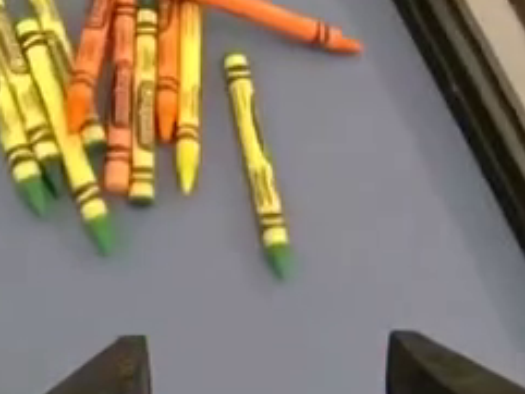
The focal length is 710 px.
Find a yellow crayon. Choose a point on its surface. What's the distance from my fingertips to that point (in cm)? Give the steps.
Where the fingertips would meet: pixel (266, 374), depth: about 10.9 cm
Yellow crayon: pixel (234, 64), depth: about 26.8 cm
Forward = object depth - fingertip depth = 26.8 - 10.9 = 15.9 cm
Right of the fingertips: about 0.3 cm
Down from the fingertips: about -9.1 cm
Total distance = sqrt(forward^2 + right^2 + down^2) = sqrt(15.9^2 + 0.3^2 + (-9.1)^2) = 18.3 cm
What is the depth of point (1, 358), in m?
0.213
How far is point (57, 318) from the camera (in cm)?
22.3
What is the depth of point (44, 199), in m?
0.230
